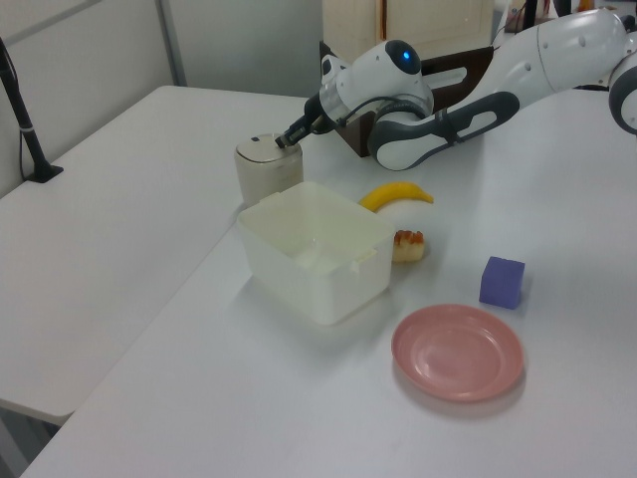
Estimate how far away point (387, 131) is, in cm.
102.6
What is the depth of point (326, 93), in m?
1.105
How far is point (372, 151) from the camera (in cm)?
106.8
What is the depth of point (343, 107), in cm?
109.1
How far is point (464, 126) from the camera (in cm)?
98.2
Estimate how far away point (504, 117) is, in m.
0.963
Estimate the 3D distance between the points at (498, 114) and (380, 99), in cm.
20.8
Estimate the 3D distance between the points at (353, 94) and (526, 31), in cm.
29.6
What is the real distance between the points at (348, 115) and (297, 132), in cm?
12.2
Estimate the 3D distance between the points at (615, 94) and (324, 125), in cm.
50.1
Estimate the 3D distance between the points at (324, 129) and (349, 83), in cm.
12.6
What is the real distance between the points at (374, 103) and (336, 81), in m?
0.080
